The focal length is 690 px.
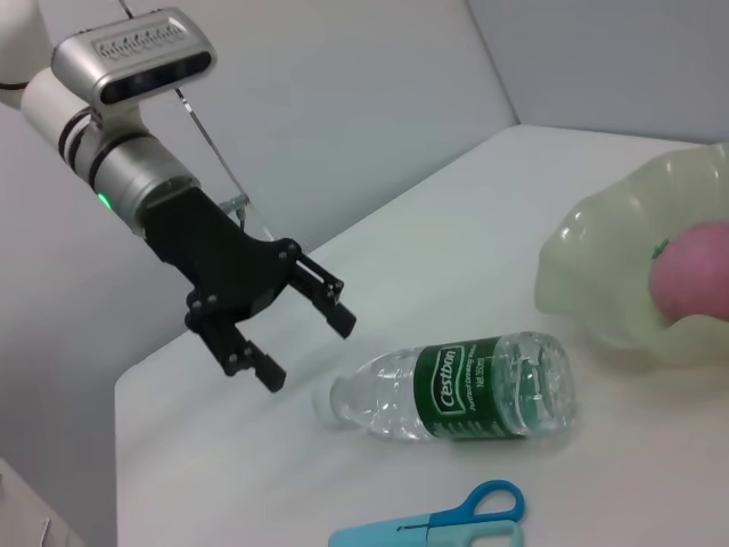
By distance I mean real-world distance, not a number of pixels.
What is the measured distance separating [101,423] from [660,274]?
68.0 centimetres

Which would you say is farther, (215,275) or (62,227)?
(62,227)

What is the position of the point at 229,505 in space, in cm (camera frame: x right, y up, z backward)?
(-10.3, -16.7, -50.3)

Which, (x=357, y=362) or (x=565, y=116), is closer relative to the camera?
(x=357, y=362)

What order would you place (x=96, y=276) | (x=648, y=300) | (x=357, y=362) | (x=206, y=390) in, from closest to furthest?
(x=648, y=300), (x=357, y=362), (x=206, y=390), (x=96, y=276)

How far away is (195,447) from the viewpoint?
23.40 inches

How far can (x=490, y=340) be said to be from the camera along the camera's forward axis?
42.2 centimetres

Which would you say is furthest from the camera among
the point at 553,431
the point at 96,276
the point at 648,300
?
the point at 96,276

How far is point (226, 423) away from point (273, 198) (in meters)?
0.344

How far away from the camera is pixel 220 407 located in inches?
24.98

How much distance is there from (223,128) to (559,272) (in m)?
0.487

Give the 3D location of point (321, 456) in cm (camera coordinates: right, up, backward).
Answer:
(-3.7, -13.2, -50.2)

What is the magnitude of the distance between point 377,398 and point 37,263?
1.620ft

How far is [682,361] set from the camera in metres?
0.404

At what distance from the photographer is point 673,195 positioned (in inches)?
19.73

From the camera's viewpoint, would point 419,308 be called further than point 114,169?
Yes

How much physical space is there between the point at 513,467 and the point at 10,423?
2.099 ft

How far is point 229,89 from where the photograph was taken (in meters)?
0.801

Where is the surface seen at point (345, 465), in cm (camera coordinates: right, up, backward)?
(-1.8, -13.2, -48.0)

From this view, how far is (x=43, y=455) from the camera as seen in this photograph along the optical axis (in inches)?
32.61

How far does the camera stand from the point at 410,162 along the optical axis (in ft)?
2.942

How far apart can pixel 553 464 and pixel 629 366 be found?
0.086 metres

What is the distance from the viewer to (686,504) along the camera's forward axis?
0.335m
